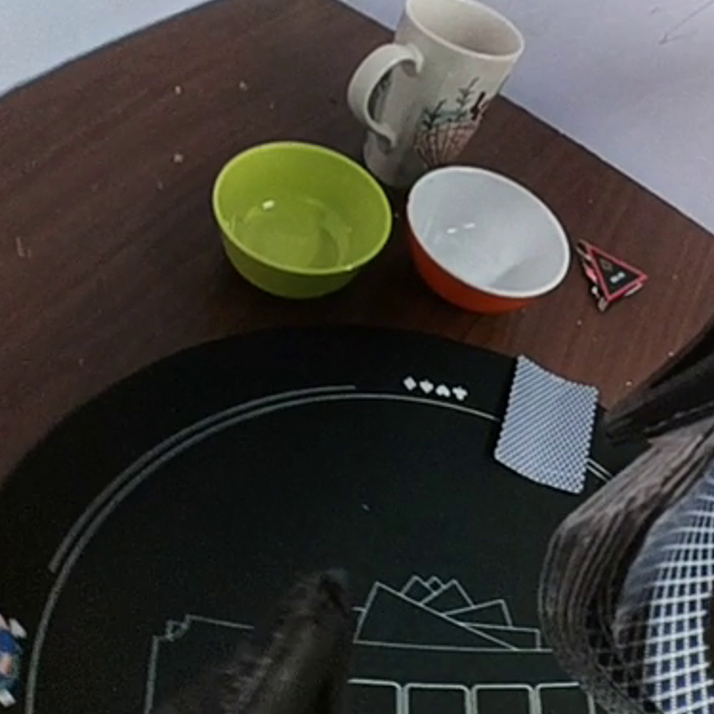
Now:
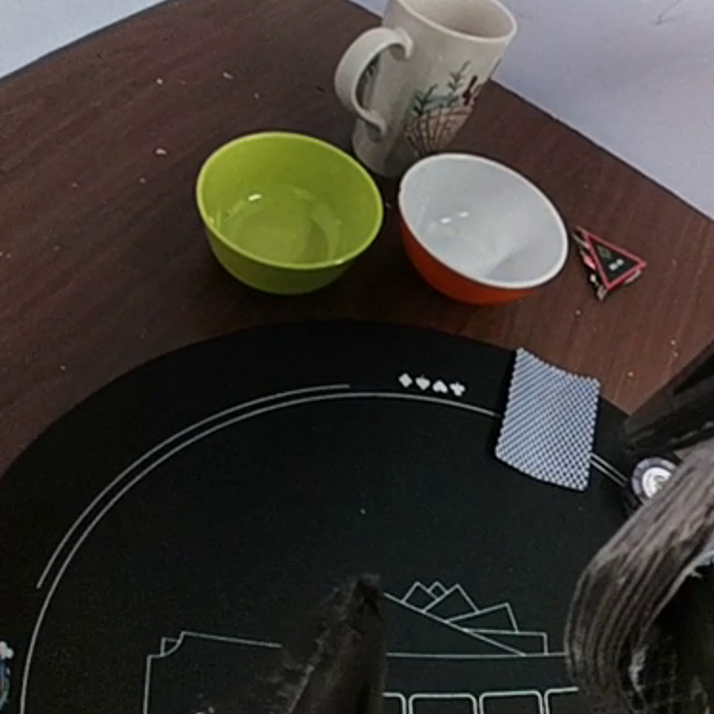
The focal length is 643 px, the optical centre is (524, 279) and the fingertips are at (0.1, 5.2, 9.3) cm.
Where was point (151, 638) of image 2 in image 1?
[158, 621]
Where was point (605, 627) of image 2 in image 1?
[573, 585]
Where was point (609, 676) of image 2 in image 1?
[578, 633]
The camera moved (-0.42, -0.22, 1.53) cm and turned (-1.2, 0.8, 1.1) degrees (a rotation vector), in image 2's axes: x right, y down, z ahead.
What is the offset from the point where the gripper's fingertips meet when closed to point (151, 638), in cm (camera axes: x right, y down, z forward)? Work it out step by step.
Match in image 1: (158, 621)
Lens distortion: too large to triangulate
Depth ≈ 22.0 cm
Right of the camera ≈ -16.4 cm
Down from the camera ≈ 15.8 cm
Offset = (right, down, depth) − fingertips = (-16.4, 15.8, 22.0) − (0.1, 5.2, 9.3) = (-16.5, 10.6, 12.7) cm
Is that point where the fingertips would close? no
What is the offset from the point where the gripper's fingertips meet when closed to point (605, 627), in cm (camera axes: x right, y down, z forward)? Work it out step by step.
Match in image 1: (573, 585)
Lens distortion: too large to triangulate
Depth ≈ 8.8 cm
Right of the camera ≈ 1.2 cm
Down from the camera ≈ 5.3 cm
Offset = (right, down, depth) − fingertips = (1.2, 5.3, 8.8) − (0.1, 5.2, 9.3) = (1.1, 0.1, -0.5) cm
Is that point where the fingertips would close? yes
